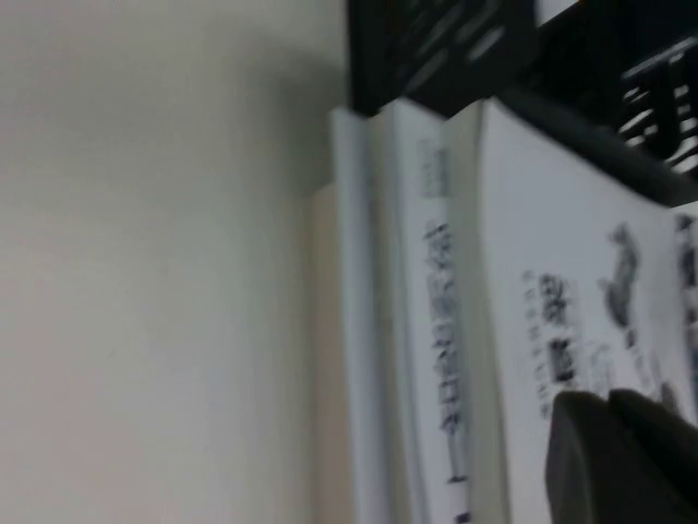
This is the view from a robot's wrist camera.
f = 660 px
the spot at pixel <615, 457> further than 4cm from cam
yes

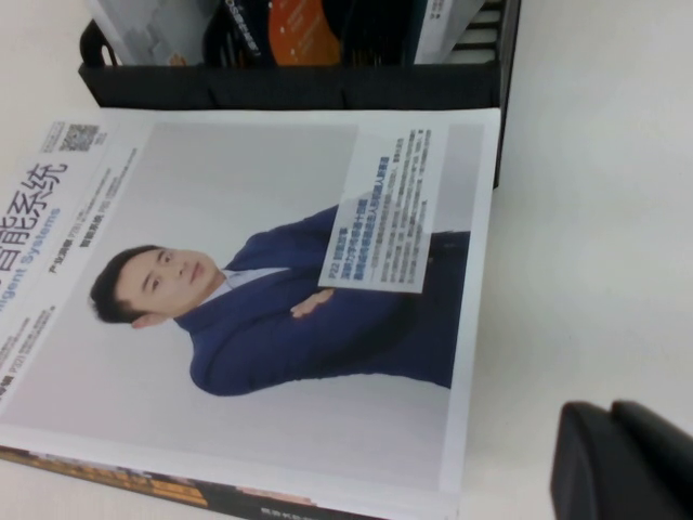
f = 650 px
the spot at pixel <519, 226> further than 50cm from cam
no

